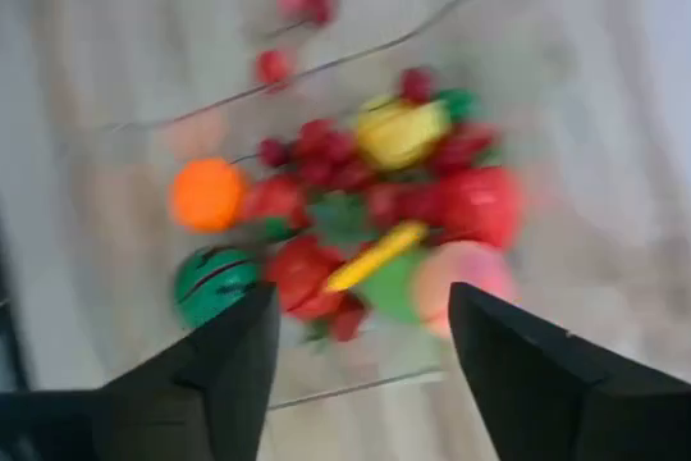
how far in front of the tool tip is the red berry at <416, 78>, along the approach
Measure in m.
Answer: Roughly 0.155m ahead of the tips.
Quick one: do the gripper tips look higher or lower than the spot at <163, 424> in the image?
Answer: In the image, the gripper tips appear higher than the spot at <163, 424>.
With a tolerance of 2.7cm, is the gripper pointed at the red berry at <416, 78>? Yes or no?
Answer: No
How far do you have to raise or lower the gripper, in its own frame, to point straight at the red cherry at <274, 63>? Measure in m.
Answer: It's 0.062m up in the gripper's frame.
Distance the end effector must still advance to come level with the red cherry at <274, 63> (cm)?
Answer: The red cherry at <274, 63> is 21.4cm ahead.
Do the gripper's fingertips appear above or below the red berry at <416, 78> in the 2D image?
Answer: In the 2D image, the gripper's fingertips are below the red berry at <416, 78>.
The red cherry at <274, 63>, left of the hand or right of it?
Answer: Left, as far as I can tell.
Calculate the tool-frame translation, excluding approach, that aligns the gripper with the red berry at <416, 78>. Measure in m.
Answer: It's 0.035m right and 0.053m up.
